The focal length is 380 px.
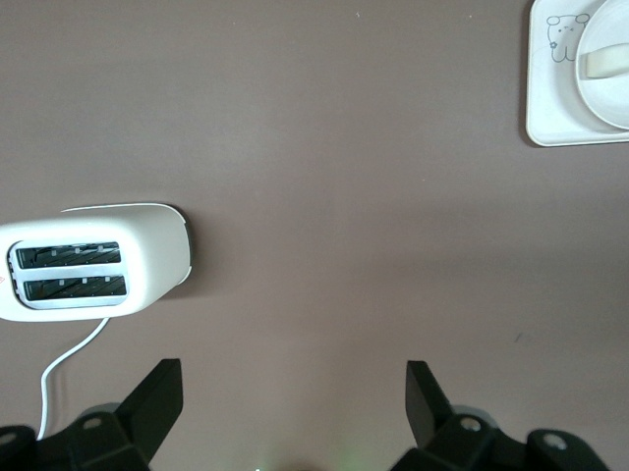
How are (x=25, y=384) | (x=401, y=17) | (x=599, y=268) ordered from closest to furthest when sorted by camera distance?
1. (x=401, y=17)
2. (x=599, y=268)
3. (x=25, y=384)

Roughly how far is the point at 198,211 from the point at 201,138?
11.3 centimetres

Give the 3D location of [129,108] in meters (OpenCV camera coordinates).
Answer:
(-0.288, -0.201, 0.579)

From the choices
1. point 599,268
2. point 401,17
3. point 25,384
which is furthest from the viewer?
point 25,384

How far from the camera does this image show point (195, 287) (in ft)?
2.06

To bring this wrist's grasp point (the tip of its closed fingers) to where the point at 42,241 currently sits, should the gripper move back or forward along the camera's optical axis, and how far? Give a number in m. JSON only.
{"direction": "forward", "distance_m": 0.293}

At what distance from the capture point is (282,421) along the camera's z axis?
0.67 meters

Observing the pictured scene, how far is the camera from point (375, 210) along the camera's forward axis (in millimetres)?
603

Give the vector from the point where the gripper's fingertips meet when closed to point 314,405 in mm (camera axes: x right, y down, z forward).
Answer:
(4, 228, 499)

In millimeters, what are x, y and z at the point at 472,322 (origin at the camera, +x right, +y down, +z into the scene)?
(258, 138, 634)

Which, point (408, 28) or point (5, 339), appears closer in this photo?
point (408, 28)

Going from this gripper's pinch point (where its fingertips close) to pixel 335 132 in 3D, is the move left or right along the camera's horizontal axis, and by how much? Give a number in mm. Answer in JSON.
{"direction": "right", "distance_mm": 38}

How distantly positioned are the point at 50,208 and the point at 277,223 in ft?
1.20

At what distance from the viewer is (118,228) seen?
0.45 m

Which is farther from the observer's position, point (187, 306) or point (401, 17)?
point (187, 306)

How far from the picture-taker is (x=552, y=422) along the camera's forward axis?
2.182ft

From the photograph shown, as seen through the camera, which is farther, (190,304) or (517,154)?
(190,304)

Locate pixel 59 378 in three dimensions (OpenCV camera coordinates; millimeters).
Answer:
(-451, 242, 659)

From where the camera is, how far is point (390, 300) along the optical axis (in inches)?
24.75

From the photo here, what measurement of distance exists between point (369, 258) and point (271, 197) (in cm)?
18.4

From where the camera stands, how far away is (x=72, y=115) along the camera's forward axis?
1.907 ft

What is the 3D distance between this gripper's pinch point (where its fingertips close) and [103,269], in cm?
39.5

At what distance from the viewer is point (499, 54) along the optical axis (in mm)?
561

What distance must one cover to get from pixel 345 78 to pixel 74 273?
18.02 inches

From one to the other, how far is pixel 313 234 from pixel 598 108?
472 millimetres

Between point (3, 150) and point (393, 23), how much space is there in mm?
630

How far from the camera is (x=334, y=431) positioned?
672 mm
